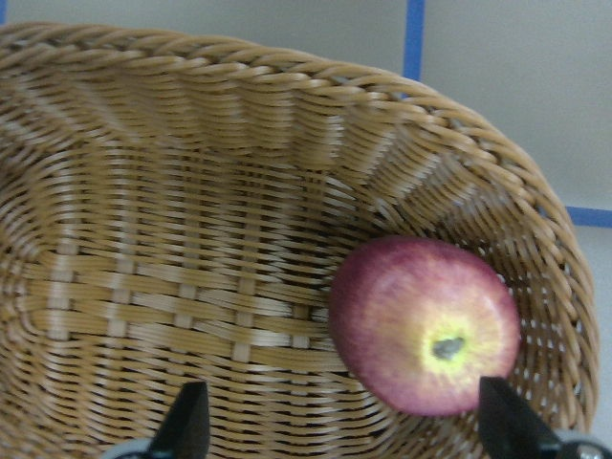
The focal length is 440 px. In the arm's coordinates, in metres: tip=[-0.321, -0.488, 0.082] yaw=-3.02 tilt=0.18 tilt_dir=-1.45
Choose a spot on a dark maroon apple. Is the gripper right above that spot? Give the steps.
Dark maroon apple: at (426, 322)
Going straight down, the gripper lands at: (332, 351)
Gap right in the picture ≈ 0.032 m
Gap up in the picture ≈ 0.023 m
Picture right, in the arm's axes = (cos(yaw), sin(yaw)) = (cos(-3.02), sin(-3.02)) = (-0.993, -0.121)
Picture up, in the arm's axes = (-sin(yaw), cos(yaw)) = (0.121, -0.993)
Move = gap right × picture right + gap up × picture up = 0.032 × (-0.993, -0.121) + 0.023 × (0.121, -0.993) = (-0.029, -0.027) m
Goal = tip + move = (-0.321, -0.488) + (-0.029, -0.027) = (-0.350, -0.515) m
Distance to move = √((-0.029)² + (-0.027)²) = 0.040 m
Lined up (within 0.02 m)? 0.040 ≥ 0.02, so no
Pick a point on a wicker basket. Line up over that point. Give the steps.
Wicker basket: at (192, 181)
Going straight down, the gripper lands at: (332, 351)
Gap right in the picture ≈ -0.071 m
Gap up in the picture ≈ 0.089 m
Picture right, in the arm's axes = (cos(yaw), sin(yaw)) = (cos(-3.02), sin(-3.02)) = (-0.993, -0.121)
Picture up, in the arm's axes = (-sin(yaw), cos(yaw)) = (0.121, -0.993)
Move = gap right × picture right + gap up × picture up = -0.071 × (-0.993, -0.121) + 0.089 × (0.121, -0.993) = (0.081, -0.080) m
Goal = tip + move = (-0.321, -0.488) + (0.081, -0.080) = (-0.240, -0.568) m
Distance to move = √(0.081² + (-0.080)²) = 0.114 m
Lined up before moving (within 0.02 m)? 0.114 ≥ 0.02, so no
